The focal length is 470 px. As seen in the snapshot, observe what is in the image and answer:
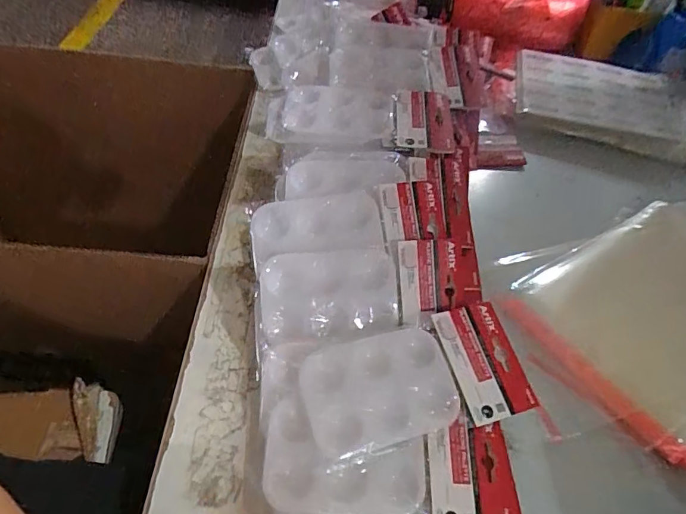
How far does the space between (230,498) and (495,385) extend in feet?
0.77

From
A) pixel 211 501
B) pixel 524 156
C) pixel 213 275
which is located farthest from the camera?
pixel 524 156

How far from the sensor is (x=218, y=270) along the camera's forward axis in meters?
0.51

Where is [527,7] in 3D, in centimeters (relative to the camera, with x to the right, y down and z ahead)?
(29.9, -40.3, 75.5)

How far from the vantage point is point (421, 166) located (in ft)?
1.64

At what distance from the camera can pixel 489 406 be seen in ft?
1.28

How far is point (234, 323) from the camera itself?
1.531ft

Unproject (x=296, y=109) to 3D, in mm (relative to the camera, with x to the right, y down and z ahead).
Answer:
(-54, -169, 537)

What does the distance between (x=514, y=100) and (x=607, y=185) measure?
0.666 ft

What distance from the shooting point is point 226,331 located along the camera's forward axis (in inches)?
18.17

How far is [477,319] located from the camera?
42.6 centimetres

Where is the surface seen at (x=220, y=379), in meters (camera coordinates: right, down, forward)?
(-0.113, 0.113, 0.430)

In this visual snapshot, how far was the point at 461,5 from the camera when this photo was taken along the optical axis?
795 millimetres

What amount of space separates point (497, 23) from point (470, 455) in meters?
0.71

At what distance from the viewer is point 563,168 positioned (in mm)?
673

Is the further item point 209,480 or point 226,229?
point 226,229

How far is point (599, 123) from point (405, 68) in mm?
307

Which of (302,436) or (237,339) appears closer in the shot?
(302,436)

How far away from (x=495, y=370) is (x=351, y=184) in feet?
0.73

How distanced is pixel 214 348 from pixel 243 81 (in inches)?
18.27

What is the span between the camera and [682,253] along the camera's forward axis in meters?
0.57

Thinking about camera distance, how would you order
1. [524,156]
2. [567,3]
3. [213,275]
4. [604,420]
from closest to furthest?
1. [604,420]
2. [213,275]
3. [524,156]
4. [567,3]
